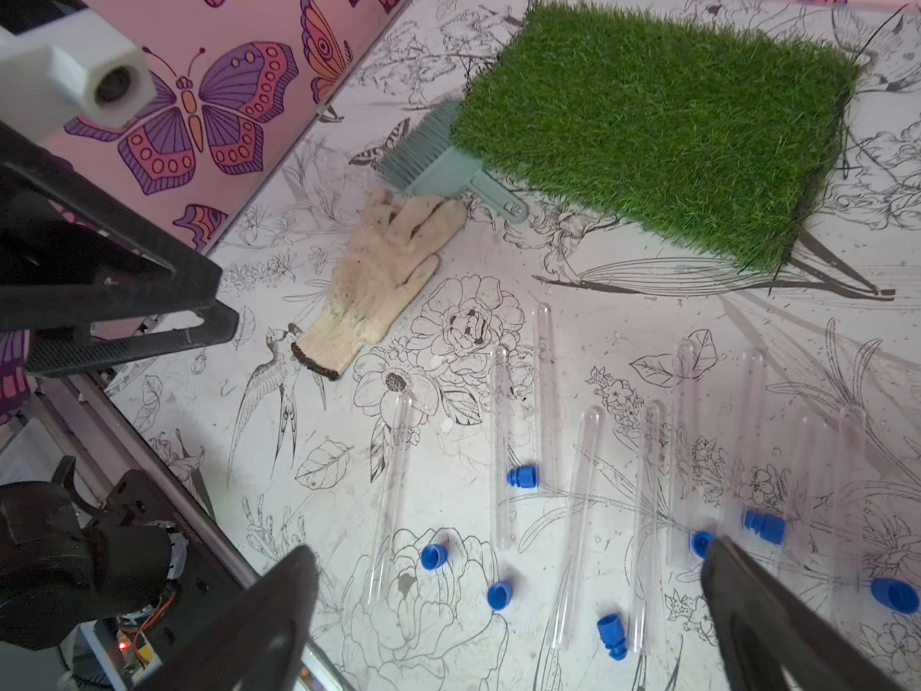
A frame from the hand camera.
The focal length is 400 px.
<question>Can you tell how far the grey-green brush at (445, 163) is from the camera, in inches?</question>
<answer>17.5 inches</answer>
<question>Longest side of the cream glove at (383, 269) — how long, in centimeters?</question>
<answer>19.3 centimeters</answer>
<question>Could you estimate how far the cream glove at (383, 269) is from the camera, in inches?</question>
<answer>15.8 inches</answer>
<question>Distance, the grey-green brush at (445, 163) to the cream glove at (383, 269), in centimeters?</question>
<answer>13.6 centimeters</answer>
